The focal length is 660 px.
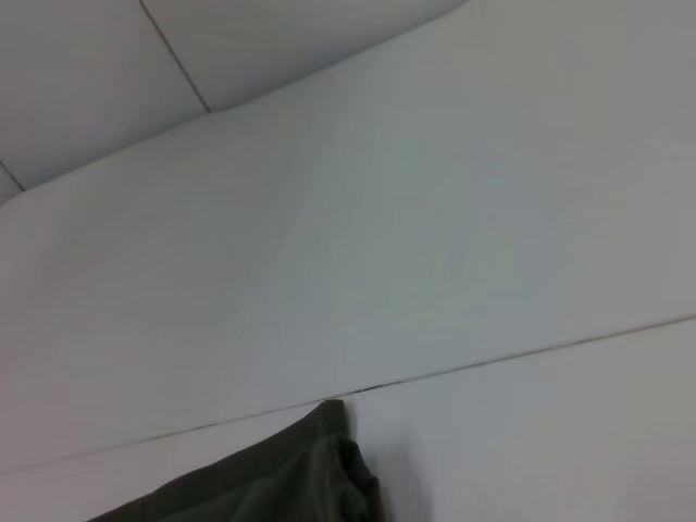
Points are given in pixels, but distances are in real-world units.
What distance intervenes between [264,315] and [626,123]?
27.7 cm

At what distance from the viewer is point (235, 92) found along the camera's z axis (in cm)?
90.1

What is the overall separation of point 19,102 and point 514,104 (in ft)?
2.496

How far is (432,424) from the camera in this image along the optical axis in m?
0.318

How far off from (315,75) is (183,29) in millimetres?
184

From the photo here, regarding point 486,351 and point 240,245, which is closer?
point 486,351

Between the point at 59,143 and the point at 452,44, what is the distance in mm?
626

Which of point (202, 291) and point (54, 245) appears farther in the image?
point (54, 245)

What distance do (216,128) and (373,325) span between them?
0.536 meters

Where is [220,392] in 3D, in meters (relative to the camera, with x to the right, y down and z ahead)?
(-0.084, 0.080, 0.413)

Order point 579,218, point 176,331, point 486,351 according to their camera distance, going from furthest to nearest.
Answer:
1. point 176,331
2. point 579,218
3. point 486,351

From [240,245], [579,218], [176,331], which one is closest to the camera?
[579,218]

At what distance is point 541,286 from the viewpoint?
358 mm

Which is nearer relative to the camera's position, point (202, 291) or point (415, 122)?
point (202, 291)

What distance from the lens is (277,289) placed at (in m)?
0.477

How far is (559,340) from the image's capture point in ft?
1.060

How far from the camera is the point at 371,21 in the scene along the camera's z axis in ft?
2.663

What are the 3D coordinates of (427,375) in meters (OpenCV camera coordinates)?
(0.038, 0.059, 0.344)

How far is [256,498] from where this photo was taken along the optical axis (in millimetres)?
315

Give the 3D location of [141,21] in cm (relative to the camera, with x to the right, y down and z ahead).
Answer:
(-27.5, -31.4, 86.1)

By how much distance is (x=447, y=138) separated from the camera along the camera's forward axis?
1.783 feet

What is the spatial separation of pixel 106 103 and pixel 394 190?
603mm

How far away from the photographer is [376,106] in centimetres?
66.9
